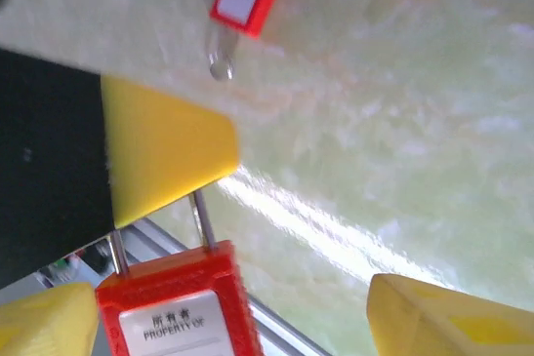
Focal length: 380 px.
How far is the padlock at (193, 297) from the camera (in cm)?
10.1
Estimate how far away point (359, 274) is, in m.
0.277
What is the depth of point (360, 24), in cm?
26.1
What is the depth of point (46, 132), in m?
0.085
